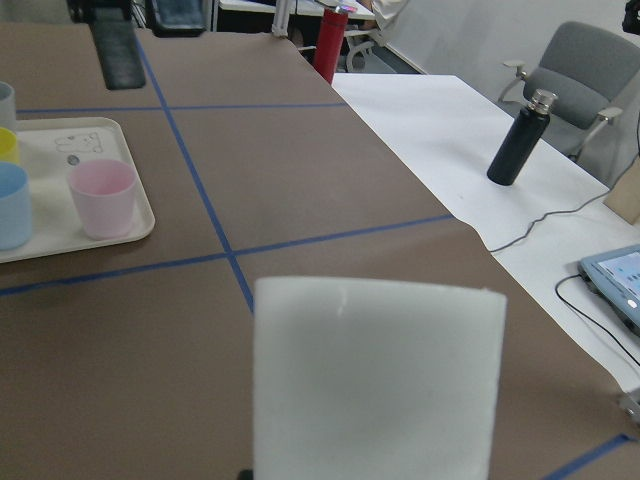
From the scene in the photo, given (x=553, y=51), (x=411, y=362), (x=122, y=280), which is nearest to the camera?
(x=411, y=362)

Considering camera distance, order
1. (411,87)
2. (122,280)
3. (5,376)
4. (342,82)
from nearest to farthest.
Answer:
(5,376)
(122,280)
(342,82)
(411,87)

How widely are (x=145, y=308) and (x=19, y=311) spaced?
12.6 cm

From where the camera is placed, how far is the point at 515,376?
56.5 centimetres

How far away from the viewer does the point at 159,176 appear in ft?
2.33

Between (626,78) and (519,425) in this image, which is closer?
(519,425)

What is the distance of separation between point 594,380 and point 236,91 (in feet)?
2.67

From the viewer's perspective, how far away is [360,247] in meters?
0.68

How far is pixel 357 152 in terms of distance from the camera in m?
0.89

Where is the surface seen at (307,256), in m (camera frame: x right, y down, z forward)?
(-0.019, 0.025, 0.646)

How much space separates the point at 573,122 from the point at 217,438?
242.1 cm

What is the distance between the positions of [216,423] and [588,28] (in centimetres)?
254.4

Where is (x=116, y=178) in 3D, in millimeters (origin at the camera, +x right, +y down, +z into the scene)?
(-259, -76, 584)

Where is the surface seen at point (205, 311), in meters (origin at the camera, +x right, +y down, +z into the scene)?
(-0.135, 0.086, 0.541)

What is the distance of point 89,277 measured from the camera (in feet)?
1.78

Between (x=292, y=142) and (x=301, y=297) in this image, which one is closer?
(x=301, y=297)

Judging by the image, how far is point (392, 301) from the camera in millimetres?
116

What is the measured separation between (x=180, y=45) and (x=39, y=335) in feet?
2.72

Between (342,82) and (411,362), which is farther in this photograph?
(342,82)

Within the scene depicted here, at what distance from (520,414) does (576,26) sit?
2.35m

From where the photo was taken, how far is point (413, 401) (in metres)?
0.11

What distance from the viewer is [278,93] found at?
100.8cm

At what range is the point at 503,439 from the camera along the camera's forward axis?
49.6 centimetres
